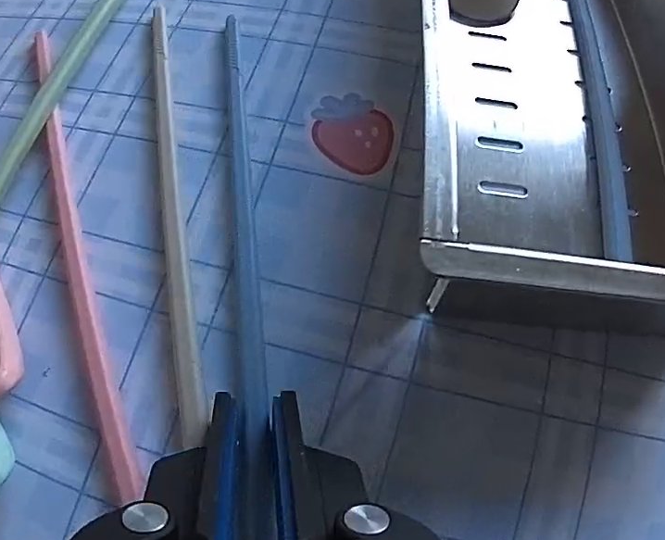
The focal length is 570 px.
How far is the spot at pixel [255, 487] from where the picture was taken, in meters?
0.121 m.

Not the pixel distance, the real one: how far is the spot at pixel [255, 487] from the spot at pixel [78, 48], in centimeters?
15.8 cm.

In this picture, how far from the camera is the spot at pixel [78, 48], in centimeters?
17.8 cm.

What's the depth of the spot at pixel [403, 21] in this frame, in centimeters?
18.8 cm.

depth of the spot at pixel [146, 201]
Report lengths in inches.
6.1 in.

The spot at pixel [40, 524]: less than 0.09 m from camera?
No.

